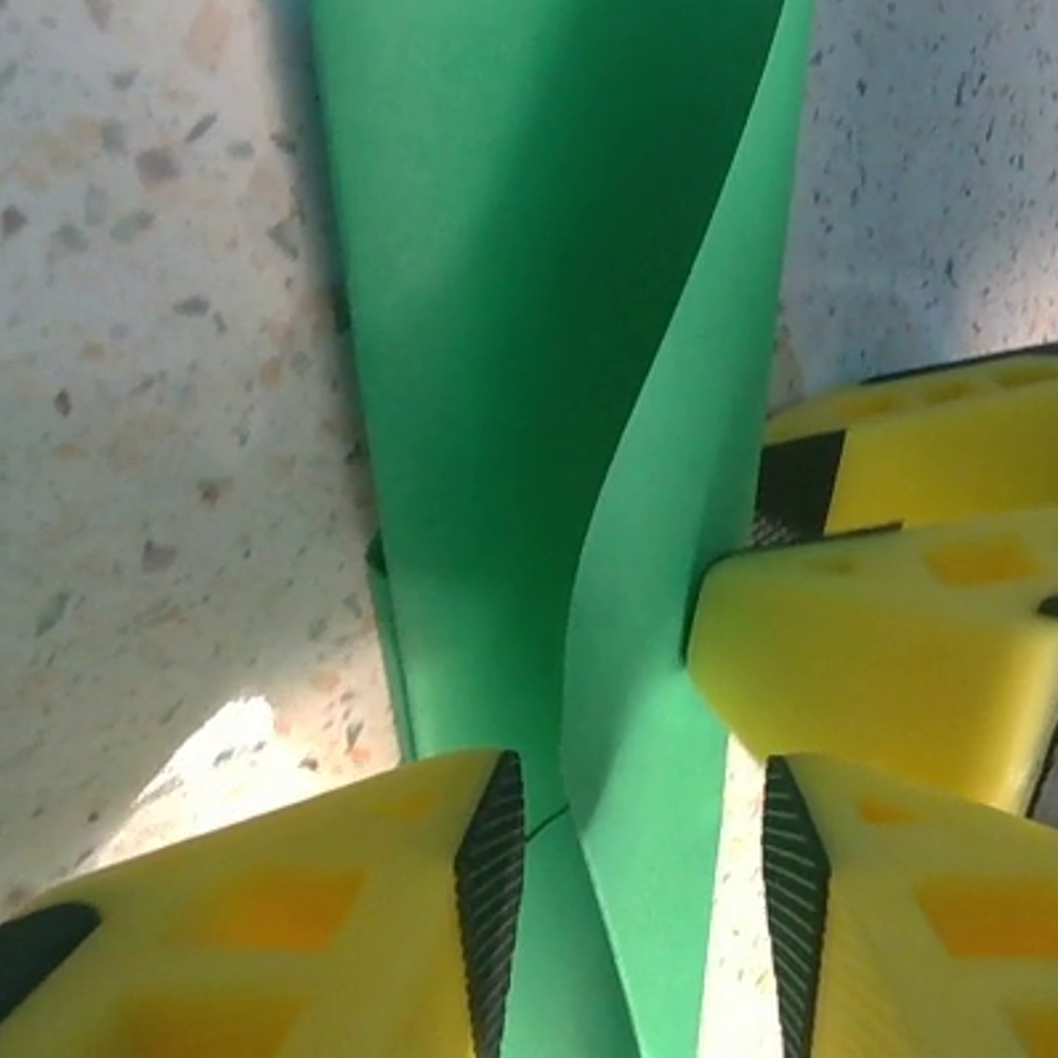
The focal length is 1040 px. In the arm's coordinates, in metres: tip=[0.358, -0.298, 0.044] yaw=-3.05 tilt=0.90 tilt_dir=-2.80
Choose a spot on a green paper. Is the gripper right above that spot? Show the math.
Green paper: pixel (562, 152)
Going straight down, the gripper lands at: (434, 690)
Error right in the image: about 0.019 m
Error up in the image: about 0.056 m
Image right, in the arm's axes = (cos(yaw), sin(yaw)) = (cos(-3.05), sin(-3.05)) = (-0.996, -0.091)
Image up, in the arm's axes = (-sin(yaw), cos(yaw)) = (0.091, -0.996)
Move = error right * image right + error up * image up = 0.019 * (-0.996, -0.091) + 0.056 * (0.091, -0.996) = (-0.014, -0.058) m
Target = tip + move = (0.358, -0.298) + (-0.014, -0.058) = (0.344, -0.356) m
Distance to move = sqrt((-0.014)^2 + (-0.058)^2) = 0.060 m
Lined up (within 0.02 m)? 0.060 >= 0.02, so no
